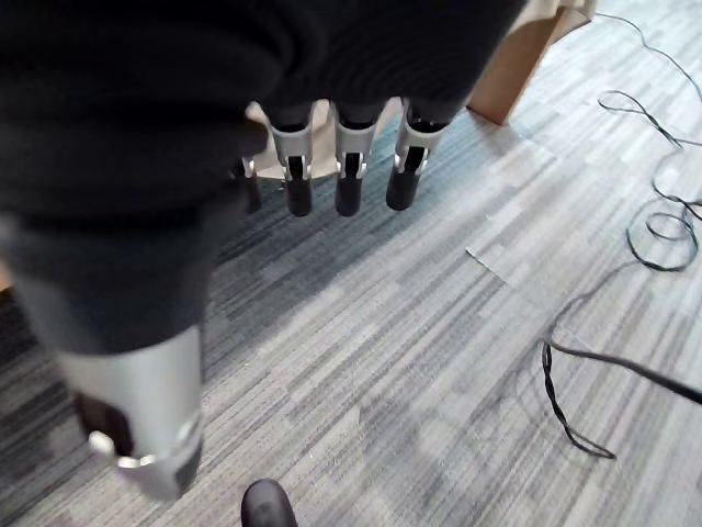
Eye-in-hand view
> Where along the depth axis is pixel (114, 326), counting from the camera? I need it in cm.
6.5
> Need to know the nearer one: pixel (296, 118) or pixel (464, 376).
pixel (296, 118)
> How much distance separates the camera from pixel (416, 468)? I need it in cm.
54.9
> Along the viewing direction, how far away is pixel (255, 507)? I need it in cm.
47.5
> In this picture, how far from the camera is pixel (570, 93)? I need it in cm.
114.9
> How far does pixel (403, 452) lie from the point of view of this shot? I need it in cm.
55.8
